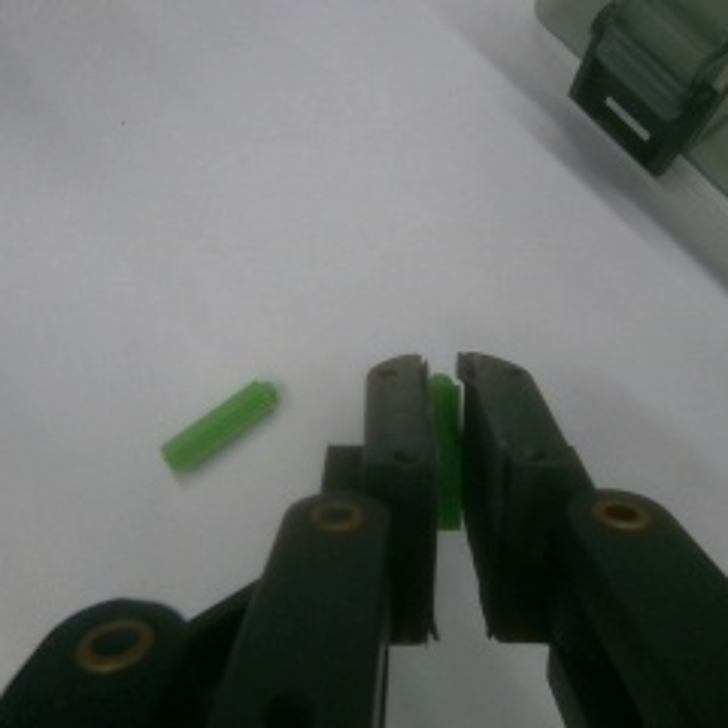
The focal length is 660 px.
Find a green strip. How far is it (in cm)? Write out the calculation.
Location: (216, 429)
Opposite edges: (168, 463), (274, 388)
Size in the image = √((274 - 168)² + (463 - 388)²) = 130 px
Physical size ≈ 2.6 cm
Depth = focal length · physical size / size in the image = 660 · 2.6 / 130 = 13.2 cm
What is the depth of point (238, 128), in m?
0.15
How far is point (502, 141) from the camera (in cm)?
14.8
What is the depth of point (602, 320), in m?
0.14
